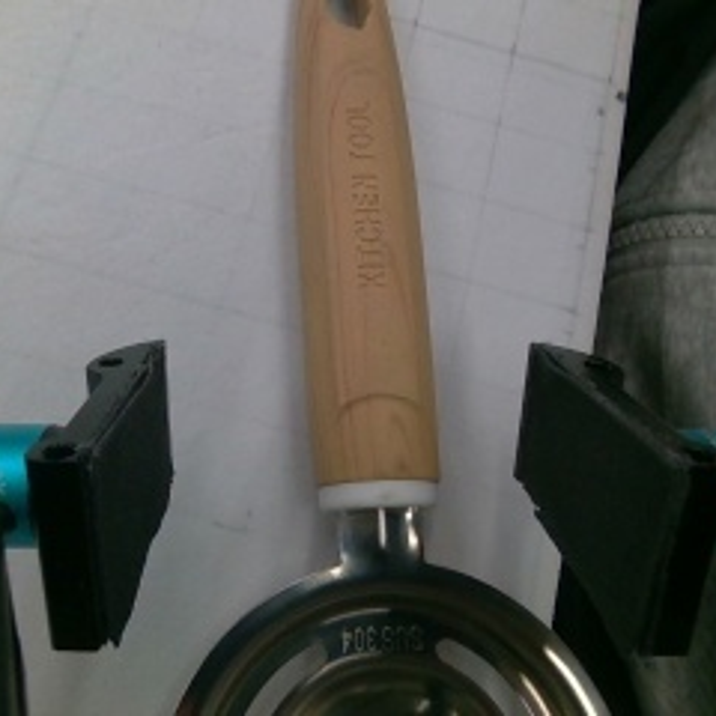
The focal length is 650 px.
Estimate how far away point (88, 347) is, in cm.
12.7
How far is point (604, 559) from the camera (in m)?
0.076
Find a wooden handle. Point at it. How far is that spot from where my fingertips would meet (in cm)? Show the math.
Where the fingertips would meet: pixel (339, 400), depth ~ 11.4 cm
Wooden handle: pixel (368, 350), depth ~ 11.0 cm
Forward = object depth - fingertip depth = 11.0 - 11.4 = -0.4 cm
Right of the fingertips ~ 0.5 cm
Down from the fingertips ~ -0.9 cm
Straight-line distance = sqrt(forward**2 + right**2 + down**2) = sqrt((-0.4)**2 + 0.5**2 + (-0.9)**2) = 1.1 cm
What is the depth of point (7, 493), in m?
0.074
